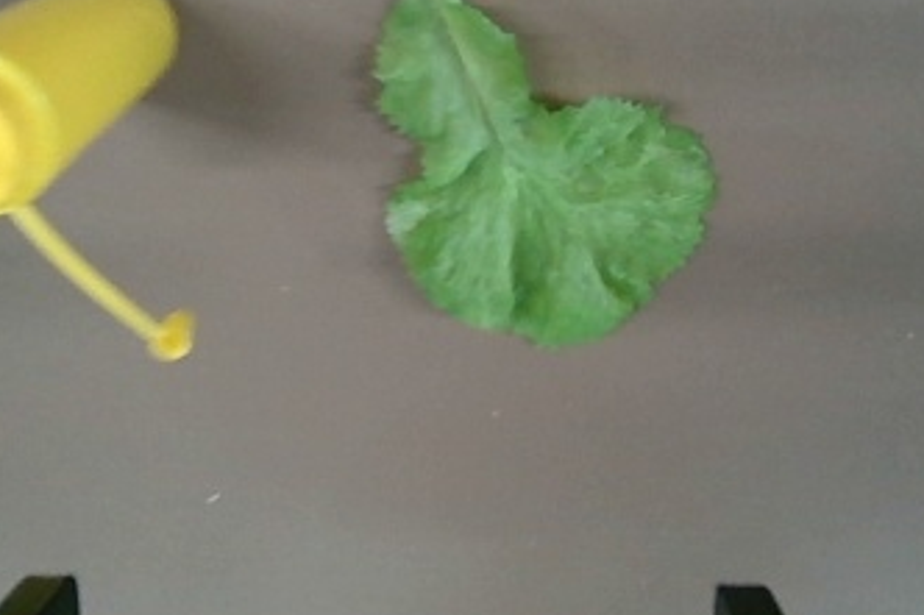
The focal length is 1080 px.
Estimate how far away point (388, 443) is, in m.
0.477
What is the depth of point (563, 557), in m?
0.502
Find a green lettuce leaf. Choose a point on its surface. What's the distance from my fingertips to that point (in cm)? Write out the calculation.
Where the fingertips would meet: at (406, 608), depth ≈ 16.4 cm
Green lettuce leaf: at (546, 218), depth ≈ 42.4 cm
Ahead = object depth - fingertip depth = 42.4 - 16.4 = 26.0 cm
Right of the fingertips ≈ 3.8 cm
Down from the fingertips ≈ -5.9 cm
Total distance = √(ahead² + right² + down²) = √(26.0² + 3.8² + (-5.9)²) = 26.9 cm
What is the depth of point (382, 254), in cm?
44.1
